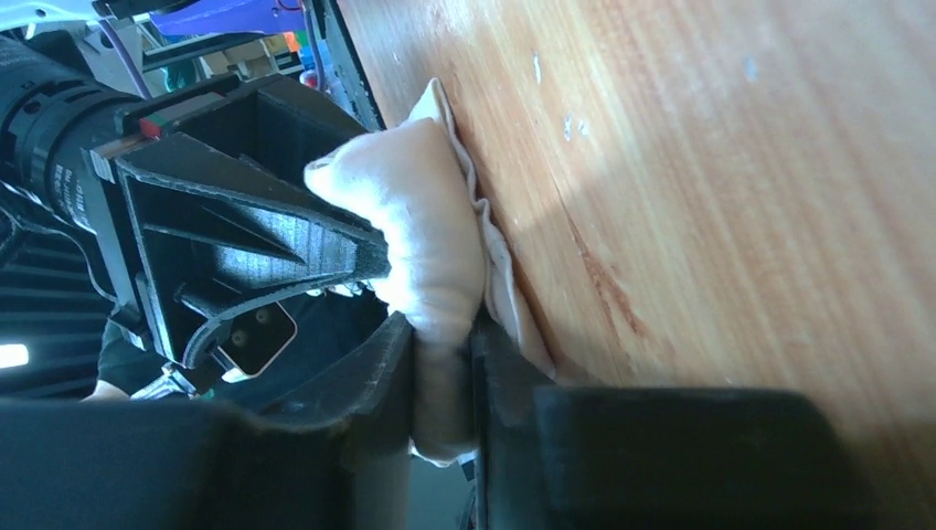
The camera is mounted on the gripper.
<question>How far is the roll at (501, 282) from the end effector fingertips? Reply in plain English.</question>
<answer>Distance is 0.031 m.</answer>
